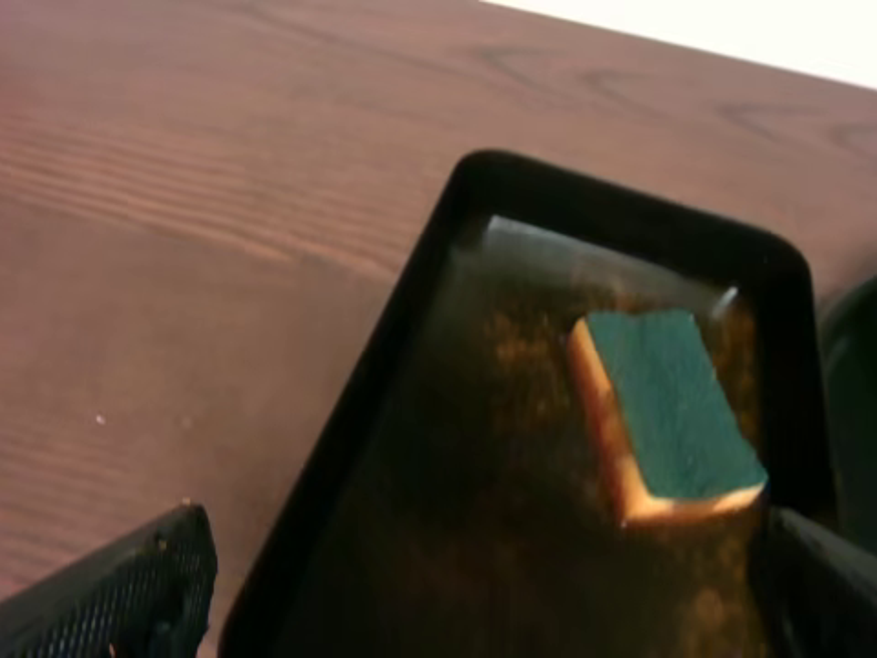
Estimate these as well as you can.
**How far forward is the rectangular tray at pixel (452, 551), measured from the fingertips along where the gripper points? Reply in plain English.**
Around 91 mm forward.

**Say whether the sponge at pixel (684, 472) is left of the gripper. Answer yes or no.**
No.

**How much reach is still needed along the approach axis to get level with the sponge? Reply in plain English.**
108 mm along the approach axis.

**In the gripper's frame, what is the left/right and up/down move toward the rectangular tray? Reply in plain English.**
Move 11 mm to the left and 98 mm down to align with the rectangular tray.

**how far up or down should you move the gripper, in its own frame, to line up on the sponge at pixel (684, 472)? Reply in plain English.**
For the arm to point straight at the sponge at pixel (684, 472), its up/down shift in the tool frame is 76 mm down.

